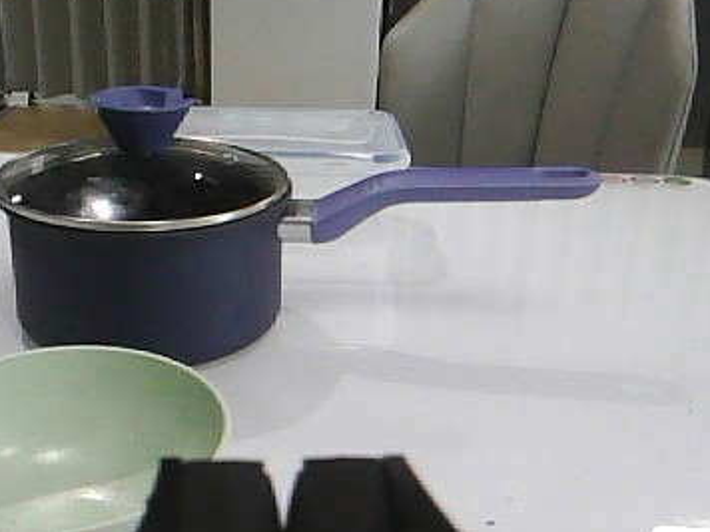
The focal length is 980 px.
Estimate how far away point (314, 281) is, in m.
0.67
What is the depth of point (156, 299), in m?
0.53
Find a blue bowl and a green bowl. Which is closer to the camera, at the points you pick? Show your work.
Blue bowl: pixel (140, 118), depth ≈ 56.0 cm
Green bowl: pixel (16, 469), depth ≈ 45.9 cm
Depths: 45.9 < 56.0
Closer: green bowl
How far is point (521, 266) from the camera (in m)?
0.70
